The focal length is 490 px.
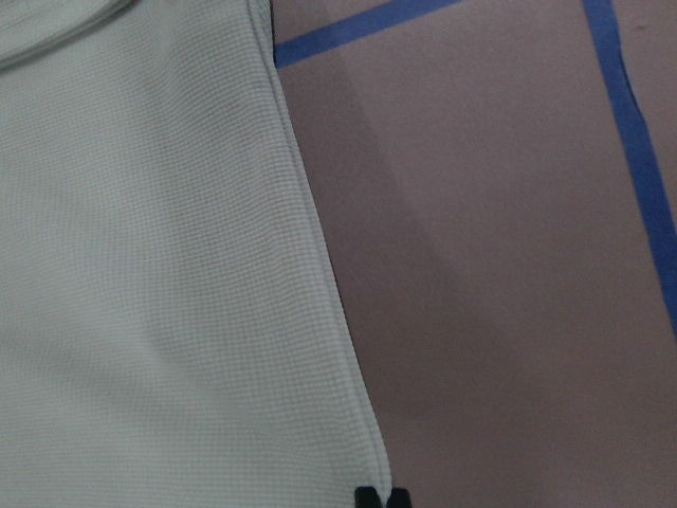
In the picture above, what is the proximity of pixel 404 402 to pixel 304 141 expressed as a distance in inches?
4.61

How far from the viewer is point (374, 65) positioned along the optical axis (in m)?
0.202

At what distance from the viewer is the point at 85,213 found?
0.223 metres

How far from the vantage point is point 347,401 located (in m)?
0.169

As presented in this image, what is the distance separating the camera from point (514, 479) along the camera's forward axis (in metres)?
0.193

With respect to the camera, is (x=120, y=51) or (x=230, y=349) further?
(x=120, y=51)

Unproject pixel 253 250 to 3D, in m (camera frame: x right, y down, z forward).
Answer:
(-0.035, -0.001, 0.200)

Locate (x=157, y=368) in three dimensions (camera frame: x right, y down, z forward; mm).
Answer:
(-78, 50, 210)

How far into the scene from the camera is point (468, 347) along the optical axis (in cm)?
19.6

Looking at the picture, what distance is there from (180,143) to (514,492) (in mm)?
201

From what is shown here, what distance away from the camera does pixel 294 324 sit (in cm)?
18.5

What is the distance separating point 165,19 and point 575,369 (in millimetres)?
225

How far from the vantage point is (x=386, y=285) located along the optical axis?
202mm

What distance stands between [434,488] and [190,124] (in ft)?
0.604

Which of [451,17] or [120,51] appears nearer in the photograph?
[451,17]

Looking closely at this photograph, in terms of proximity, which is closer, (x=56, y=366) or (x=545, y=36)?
(x=545, y=36)

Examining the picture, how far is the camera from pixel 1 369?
233 mm

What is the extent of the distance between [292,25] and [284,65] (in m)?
0.017

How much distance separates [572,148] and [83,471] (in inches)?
9.96

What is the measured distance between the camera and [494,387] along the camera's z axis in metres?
0.194

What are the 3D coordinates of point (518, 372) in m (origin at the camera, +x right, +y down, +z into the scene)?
(0.070, 0.047, 0.192)
